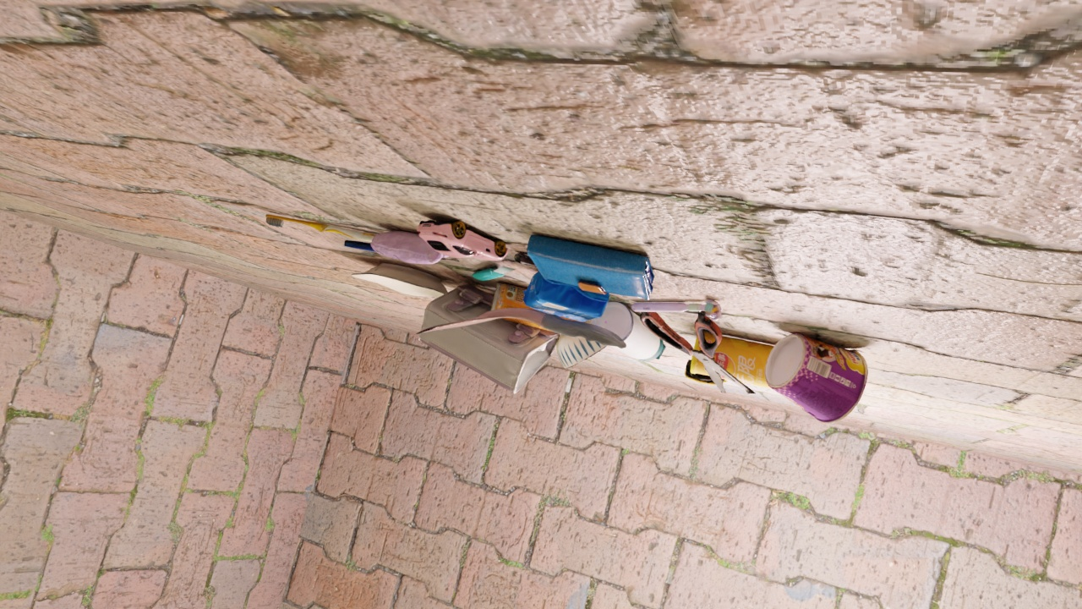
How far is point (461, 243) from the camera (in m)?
0.89
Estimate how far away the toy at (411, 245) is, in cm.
100.7
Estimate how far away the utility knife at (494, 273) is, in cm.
113.5
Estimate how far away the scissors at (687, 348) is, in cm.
116.4
